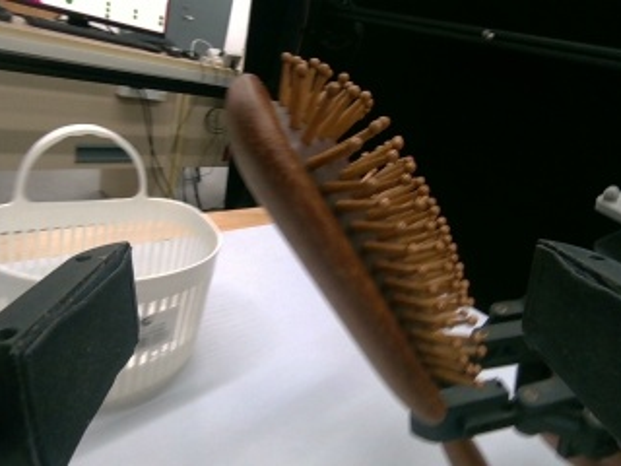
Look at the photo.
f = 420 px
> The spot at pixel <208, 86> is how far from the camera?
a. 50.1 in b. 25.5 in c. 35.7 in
a.
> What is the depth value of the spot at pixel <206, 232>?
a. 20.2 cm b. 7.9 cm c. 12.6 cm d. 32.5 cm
d.
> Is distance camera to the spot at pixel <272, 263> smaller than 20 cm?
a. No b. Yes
a.
